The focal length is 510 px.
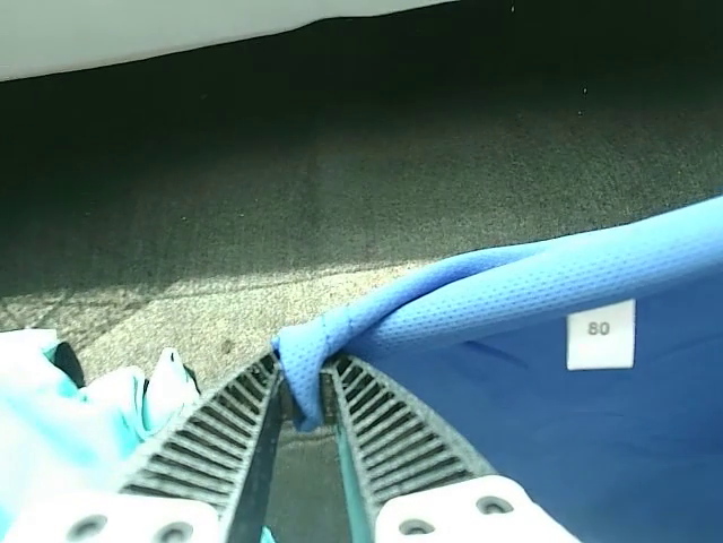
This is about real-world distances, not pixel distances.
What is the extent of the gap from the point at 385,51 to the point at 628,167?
0.180m

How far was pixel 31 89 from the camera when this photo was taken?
0.439 meters

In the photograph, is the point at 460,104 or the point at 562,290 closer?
the point at 562,290

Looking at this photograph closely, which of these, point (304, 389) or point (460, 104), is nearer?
point (304, 389)

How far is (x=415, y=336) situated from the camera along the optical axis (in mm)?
128

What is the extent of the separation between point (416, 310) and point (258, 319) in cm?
20.1

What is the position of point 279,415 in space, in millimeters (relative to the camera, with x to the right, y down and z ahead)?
(-16, 34, 116)

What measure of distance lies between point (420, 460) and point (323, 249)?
24.3 cm

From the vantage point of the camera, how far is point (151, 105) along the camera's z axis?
39.9cm

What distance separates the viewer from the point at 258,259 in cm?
33.0

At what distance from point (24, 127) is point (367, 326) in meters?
0.422

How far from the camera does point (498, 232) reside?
0.990 feet

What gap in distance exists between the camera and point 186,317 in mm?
326

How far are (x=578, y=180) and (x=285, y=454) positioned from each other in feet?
0.754

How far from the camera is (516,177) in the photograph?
0.312m

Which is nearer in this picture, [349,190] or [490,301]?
[490,301]

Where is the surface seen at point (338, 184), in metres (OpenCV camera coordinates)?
(-0.007, -0.052, 0.337)

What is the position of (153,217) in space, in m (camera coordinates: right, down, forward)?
(-0.137, -0.033, 0.361)

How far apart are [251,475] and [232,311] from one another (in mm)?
238

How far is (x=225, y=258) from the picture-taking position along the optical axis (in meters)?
0.336

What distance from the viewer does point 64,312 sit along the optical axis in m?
0.348
